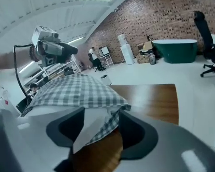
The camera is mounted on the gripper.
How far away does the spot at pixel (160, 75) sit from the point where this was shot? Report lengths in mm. approximately 1358 millimetres
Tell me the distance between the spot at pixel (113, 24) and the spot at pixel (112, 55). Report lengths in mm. approximately 1662 millimetres
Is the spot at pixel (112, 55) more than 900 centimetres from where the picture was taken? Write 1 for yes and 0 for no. 0
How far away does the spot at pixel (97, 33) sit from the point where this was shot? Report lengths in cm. approximately 325.2 centimetres
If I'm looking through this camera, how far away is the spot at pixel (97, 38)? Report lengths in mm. approximately 3503 millimetres
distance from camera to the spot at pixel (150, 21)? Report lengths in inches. approximately 56.1 inches
